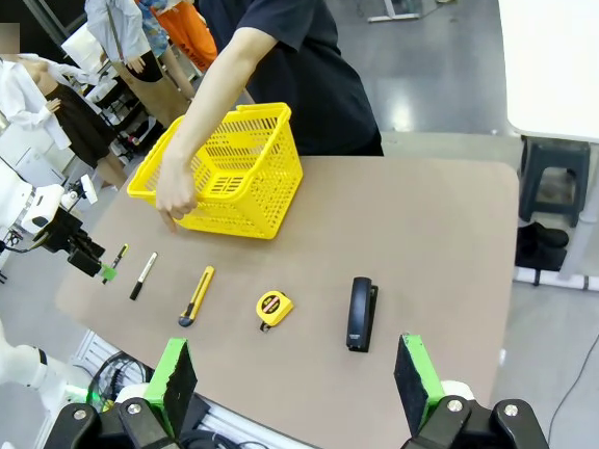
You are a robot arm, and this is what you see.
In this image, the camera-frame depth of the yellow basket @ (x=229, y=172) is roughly 99.0 cm.
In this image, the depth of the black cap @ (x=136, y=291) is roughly 86.3 cm.
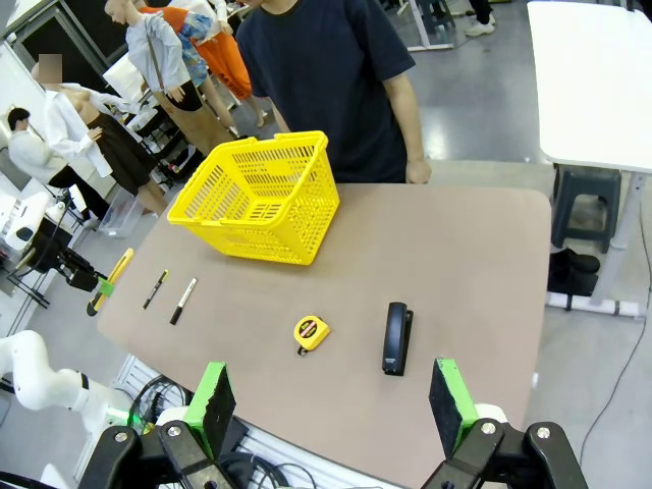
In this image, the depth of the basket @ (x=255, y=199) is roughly 100.3 cm.
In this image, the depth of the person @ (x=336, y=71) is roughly 82.3 cm.
